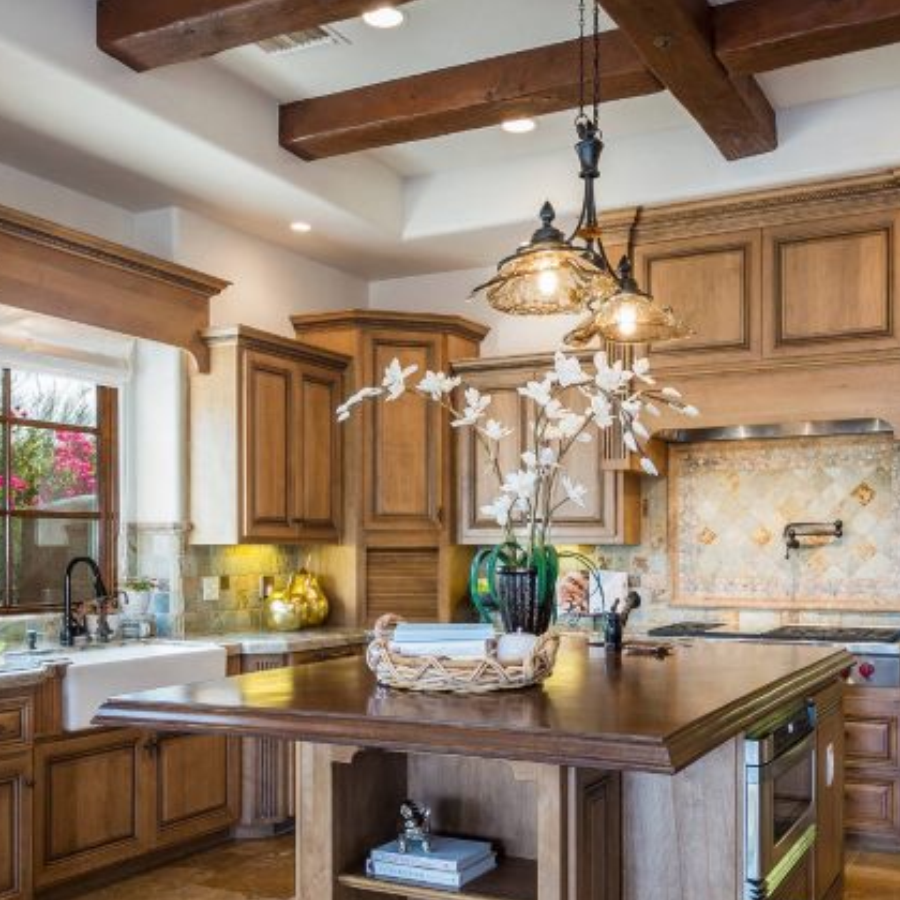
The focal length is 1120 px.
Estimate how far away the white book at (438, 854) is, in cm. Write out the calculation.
Edges: (369, 850), (494, 858)
Real size ≈ 28.2 cm
Size in pixels = sqrt((494 - 369)^2 + (858 - 850)^2) = 125 px
Depth = focal length * real size / size in pixels = 1120 * 28.2 / 125 = 252.7 cm
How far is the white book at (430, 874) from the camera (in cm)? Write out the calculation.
Edges: (364, 868), (493, 869)
Real size ≈ 28.7 cm
Size in pixels = sqrt((493 - 364)^2 + (869 - 868)^2) = 129 px
Depth = focal length * real size / size in pixels = 1120 * 28.7 / 129 = 249.2 cm
